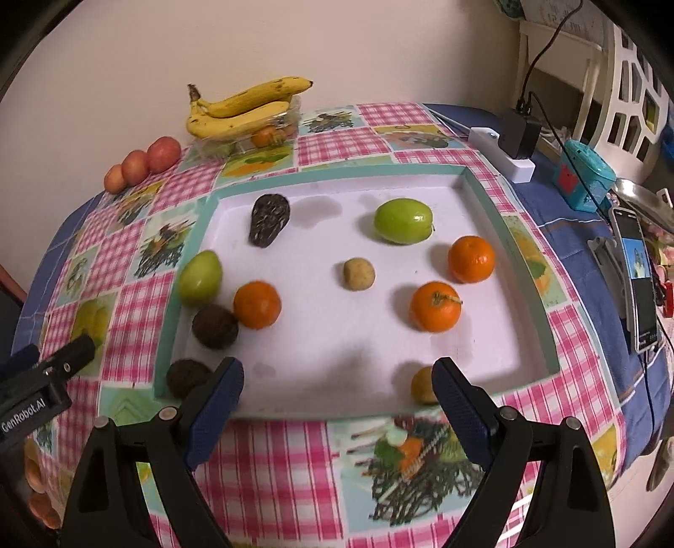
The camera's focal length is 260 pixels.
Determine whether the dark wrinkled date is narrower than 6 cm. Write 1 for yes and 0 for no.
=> 1
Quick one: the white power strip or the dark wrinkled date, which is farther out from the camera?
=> The white power strip.
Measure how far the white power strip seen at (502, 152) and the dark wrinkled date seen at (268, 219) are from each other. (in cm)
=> About 31.7 cm.
